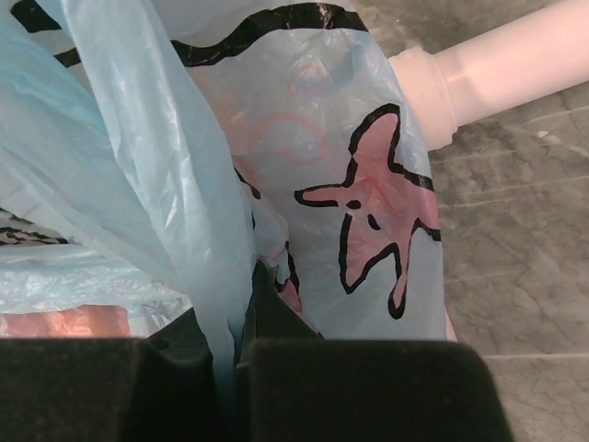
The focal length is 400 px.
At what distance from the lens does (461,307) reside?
182mm

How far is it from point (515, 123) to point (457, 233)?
0.047 metres

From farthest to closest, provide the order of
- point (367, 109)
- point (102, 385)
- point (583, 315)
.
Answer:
point (583, 315), point (367, 109), point (102, 385)

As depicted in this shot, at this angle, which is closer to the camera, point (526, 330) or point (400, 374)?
point (400, 374)

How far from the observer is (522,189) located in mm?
160

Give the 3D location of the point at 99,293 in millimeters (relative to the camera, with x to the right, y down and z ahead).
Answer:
(-70, 26, 139)

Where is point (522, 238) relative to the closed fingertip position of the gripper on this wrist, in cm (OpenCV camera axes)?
(10.8, -1.1, 1.8)

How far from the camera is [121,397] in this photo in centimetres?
3.0

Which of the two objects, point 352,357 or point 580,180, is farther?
point 580,180

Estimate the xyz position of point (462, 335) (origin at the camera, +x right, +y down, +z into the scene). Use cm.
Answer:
(7.6, 5.2, 18.7)

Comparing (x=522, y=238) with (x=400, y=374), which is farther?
(x=522, y=238)

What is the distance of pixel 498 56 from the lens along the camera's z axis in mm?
125

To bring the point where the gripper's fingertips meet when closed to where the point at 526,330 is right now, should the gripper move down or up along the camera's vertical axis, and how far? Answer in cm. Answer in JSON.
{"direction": "down", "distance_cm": 2.9}

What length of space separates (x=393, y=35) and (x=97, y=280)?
0.139 m

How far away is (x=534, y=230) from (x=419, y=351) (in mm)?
156

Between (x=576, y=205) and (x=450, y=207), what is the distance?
0.147 feet

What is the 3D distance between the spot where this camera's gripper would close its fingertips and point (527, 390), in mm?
145

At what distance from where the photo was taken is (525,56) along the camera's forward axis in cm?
12.4

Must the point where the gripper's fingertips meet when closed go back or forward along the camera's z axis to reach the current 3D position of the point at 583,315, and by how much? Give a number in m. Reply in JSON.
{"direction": "forward", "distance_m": 0.026}

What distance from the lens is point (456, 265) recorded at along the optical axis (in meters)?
0.175

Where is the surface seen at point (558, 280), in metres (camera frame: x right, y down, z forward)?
(0.107, 0.024, 0.171)

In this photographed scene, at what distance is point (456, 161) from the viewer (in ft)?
0.525

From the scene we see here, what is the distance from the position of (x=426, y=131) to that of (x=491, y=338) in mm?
107

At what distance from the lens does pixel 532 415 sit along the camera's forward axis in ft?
0.641

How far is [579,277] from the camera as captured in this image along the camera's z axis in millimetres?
169

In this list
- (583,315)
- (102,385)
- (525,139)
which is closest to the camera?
(102,385)

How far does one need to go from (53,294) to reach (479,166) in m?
0.170
